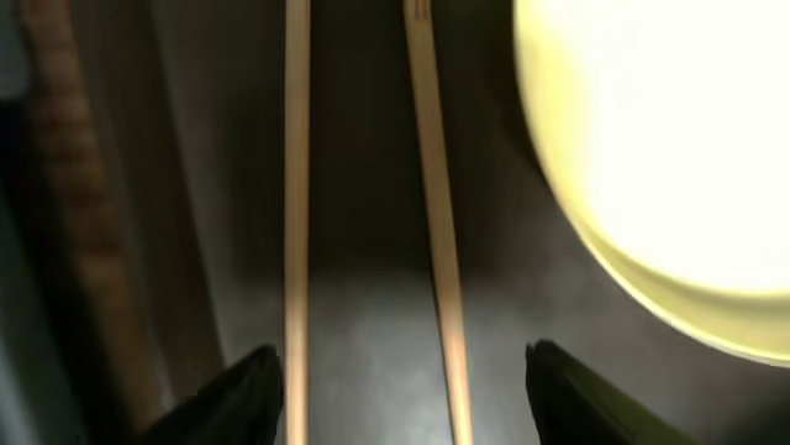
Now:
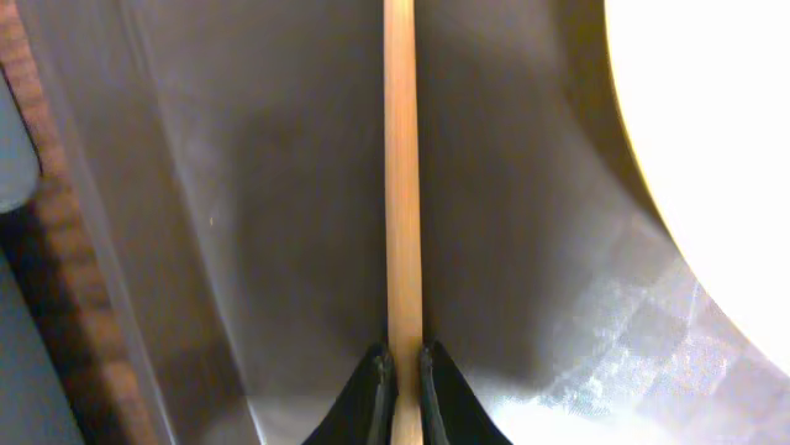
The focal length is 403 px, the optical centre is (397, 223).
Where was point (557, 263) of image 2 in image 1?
[471, 200]
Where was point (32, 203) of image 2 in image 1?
[27, 102]
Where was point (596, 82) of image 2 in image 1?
[512, 69]
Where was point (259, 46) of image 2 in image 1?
out of view
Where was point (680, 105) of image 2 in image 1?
[564, 93]
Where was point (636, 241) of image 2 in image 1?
[528, 189]
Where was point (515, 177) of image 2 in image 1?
[447, 131]
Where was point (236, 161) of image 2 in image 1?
[226, 90]
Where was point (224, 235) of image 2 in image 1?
[207, 151]
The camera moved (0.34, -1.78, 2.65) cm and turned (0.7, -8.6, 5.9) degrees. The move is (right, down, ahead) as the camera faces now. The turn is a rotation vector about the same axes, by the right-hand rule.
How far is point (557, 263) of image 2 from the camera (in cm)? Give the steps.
Same point in image 1: (471, 200)
Lens distortion: small
Corrected for the turn = (471, 200) rotated by (-0.7, 8.6, -5.9) degrees = (533, 193)
Parallax in y = 193 - 263 = -70 px
Pixels from centre = 193 - 223 = -30 px
Depth = (focal length × move down - pixels from centre × move ahead) / parallax = (403 × (-1.78) - (-30) × 2.65) / (-70) = (-717.34 - (-79.5)) / (-70) = -637.84 / (-70) = 9.1 cm
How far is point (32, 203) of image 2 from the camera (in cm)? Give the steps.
Same point in image 1: (27, 102)
Lens distortion: small
Corrected for the turn = (27, 102) rotated by (-0.7, 8.6, -5.9) degrees = (118, 152)
Parallax in x = 118 - 32 = 86 px
Pixels from centre = 118 - 397 = -279 px
Depth = (focal length × move right - pixels from centre × move ahead) / parallax = (403 × 0.34 - (-279) × 2.65) / 86 = (137.02 - (-739.35)) / 86 = 876.37 / 86 = 10.2 cm
